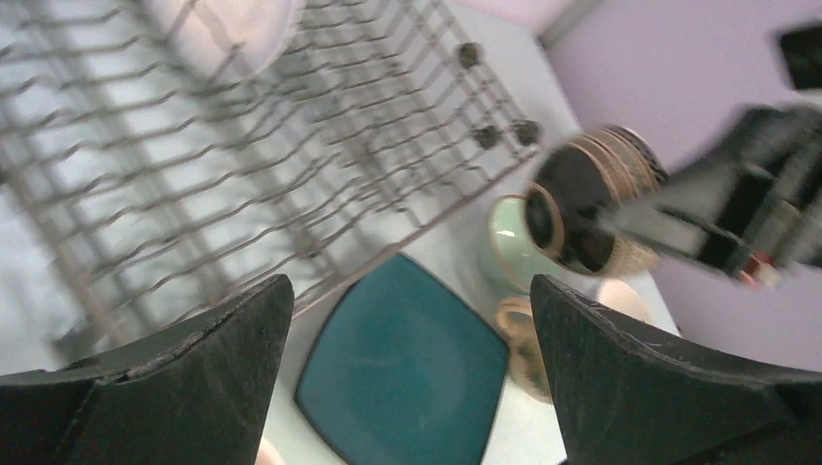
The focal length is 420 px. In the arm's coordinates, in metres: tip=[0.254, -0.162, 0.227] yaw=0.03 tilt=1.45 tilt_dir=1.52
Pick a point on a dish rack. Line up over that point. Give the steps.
Dish rack: at (198, 186)
Going straight down, the gripper lands at: (254, 386)
Gap right in the image ~ -0.076 m
Gap up in the image ~ 0.150 m
Image right, in the arm's axes = (cos(yaw), sin(yaw)) = (cos(0.03), sin(0.03)) = (1.000, 0.030)
Image up, in the arm's axes = (-sin(yaw), cos(yaw)) = (-0.030, 1.000)
Move = gap right * image right + gap up * image up = -0.076 * (1.000, 0.030) + 0.150 * (-0.030, 1.000) = (-0.081, 0.148) m
New position = tip + move = (0.254, -0.162) + (-0.081, 0.148) = (0.173, -0.014) m
Distance to move = sqrt((-0.081)**2 + 0.148**2) = 0.169 m
Lined up to begin with (within 0.02 m)? 0.169 >= 0.02, so no
